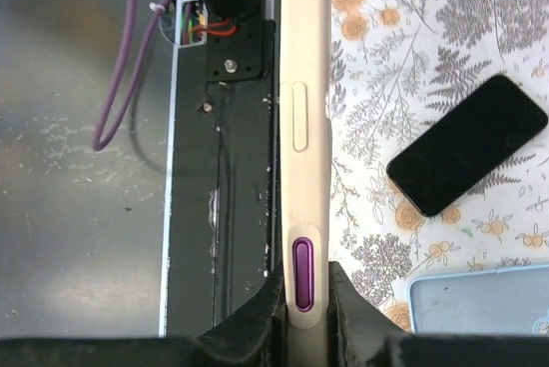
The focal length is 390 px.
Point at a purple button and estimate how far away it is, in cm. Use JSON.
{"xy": [301, 249], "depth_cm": 10.1}
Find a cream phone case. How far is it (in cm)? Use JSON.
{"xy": [305, 6], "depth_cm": 10.1}
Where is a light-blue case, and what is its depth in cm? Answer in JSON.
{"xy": [532, 299], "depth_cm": 35.4}
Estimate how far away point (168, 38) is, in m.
0.48
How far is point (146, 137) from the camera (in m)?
0.47
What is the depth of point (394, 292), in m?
0.39
